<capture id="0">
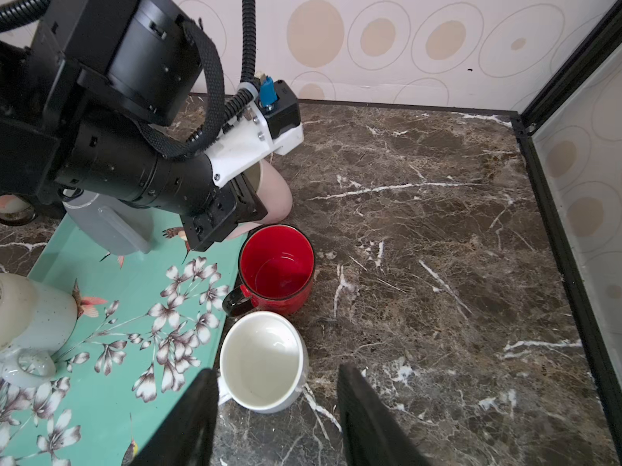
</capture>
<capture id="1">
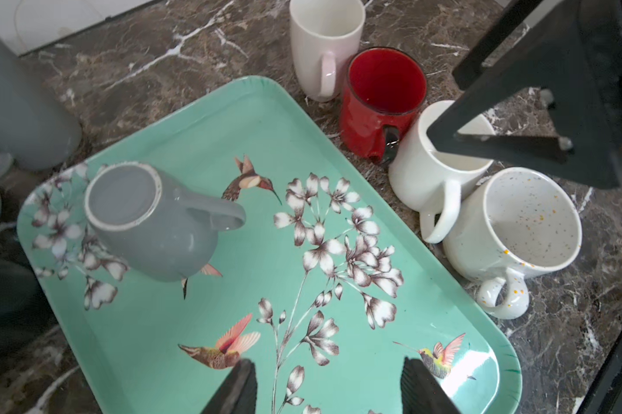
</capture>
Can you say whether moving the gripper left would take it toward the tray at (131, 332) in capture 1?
Yes.

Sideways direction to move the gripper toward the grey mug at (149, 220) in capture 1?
Left.

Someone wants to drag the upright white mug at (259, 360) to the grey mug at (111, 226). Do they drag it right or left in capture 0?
Left.

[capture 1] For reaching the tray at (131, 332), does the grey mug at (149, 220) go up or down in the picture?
Down.

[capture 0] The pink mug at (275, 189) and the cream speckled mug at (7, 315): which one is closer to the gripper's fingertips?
The pink mug.

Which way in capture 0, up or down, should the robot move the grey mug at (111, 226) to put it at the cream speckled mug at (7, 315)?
Down.

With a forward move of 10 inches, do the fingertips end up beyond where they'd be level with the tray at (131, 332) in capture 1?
Yes.

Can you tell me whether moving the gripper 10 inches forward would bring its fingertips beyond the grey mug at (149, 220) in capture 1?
Yes.

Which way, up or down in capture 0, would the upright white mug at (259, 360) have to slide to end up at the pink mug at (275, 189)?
Up.

